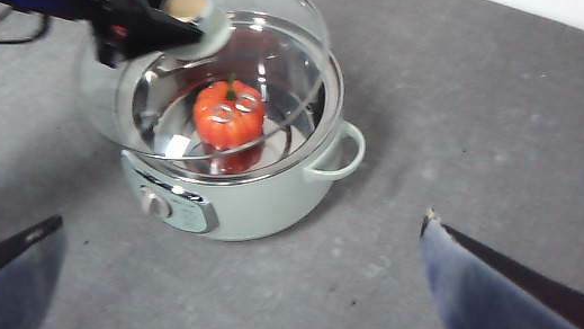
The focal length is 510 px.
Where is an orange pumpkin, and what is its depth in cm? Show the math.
Pixel: (227, 116)
Endpoints: (195, 120), (263, 108)
Span in pixels = √((263 - 195)² + (120 - 108)²) = 69 px
Actual span ≈ 7.7 cm
Depth = focal length × actual span / span in pixels = 510 × 7.7 / 69 = 56.9 cm
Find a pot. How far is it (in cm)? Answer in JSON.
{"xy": [248, 194], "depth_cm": 46.9}
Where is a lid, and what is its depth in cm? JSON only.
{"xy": [248, 15], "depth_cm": 57.1}
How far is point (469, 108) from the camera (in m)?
0.659
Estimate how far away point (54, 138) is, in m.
0.666
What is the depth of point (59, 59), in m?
0.756
